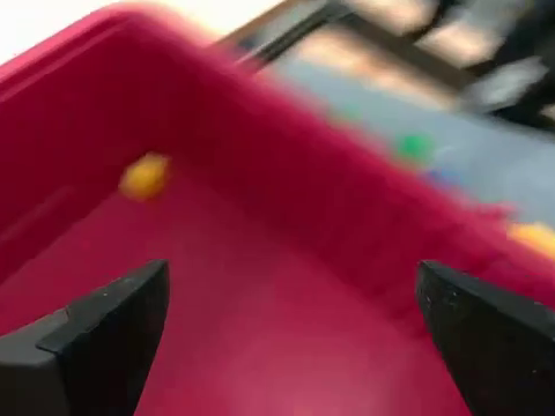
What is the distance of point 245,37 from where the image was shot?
64.7 cm

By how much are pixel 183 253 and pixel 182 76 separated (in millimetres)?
198

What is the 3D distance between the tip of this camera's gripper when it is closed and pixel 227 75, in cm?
25.1

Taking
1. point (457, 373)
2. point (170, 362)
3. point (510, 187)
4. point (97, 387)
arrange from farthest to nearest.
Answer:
point (510, 187) → point (170, 362) → point (457, 373) → point (97, 387)

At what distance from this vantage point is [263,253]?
0.446 metres

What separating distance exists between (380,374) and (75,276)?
0.348m

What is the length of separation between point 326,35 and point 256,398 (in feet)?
1.973

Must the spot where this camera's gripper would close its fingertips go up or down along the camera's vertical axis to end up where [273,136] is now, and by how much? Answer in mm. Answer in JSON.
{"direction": "up", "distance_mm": 83}

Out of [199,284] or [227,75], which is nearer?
[227,75]

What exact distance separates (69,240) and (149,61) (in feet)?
0.733

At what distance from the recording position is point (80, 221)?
0.434 metres

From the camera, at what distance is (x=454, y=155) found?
57.2cm

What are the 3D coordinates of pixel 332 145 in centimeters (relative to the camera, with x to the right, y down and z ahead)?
(4.3, -5.0, 29.9)

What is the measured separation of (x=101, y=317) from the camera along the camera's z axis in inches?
2.68

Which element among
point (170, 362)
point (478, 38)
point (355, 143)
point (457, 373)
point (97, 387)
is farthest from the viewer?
point (478, 38)

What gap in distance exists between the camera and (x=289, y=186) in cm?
36.8

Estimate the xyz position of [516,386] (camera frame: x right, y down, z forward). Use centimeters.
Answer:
(4.4, 3.3, 7.1)

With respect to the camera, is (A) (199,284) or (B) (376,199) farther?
(A) (199,284)

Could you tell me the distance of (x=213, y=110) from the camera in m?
0.358

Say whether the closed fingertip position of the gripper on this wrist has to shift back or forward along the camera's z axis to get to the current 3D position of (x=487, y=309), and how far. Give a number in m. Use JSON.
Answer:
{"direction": "back", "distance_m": 0.032}

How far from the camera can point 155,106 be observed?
0.409 meters

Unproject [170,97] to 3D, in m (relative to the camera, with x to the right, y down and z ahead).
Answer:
(-0.112, -0.115, 0.385)

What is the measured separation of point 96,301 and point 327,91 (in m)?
0.588

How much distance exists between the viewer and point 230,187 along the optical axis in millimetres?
440

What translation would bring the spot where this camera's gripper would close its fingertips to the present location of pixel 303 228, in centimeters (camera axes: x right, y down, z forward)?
(2.2, 0.2, 29.4)

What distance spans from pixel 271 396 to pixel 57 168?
12.40 inches

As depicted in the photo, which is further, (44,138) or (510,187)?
(510,187)
